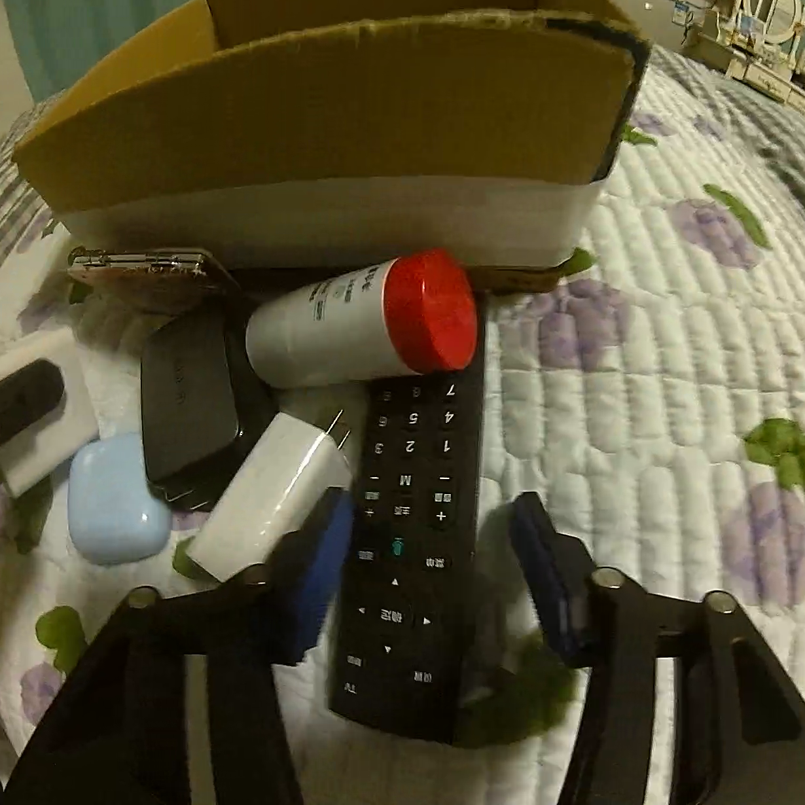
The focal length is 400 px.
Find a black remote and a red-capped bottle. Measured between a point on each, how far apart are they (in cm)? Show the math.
Black remote: at (409, 543), depth ~ 10.9 cm
Red-capped bottle: at (361, 320), depth ~ 10.9 cm
Offset across the image ~ 6.4 cm
Depth offset = 10.9 - 10.9 = 0.0 cm
Distance = sqrt(offset across the image**2 + depth offset**2) = sqrt(6.4**2 + 0.0**2) = 6.4 cm
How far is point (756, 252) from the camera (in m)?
0.14
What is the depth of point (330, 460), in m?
0.11
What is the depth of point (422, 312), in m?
0.10
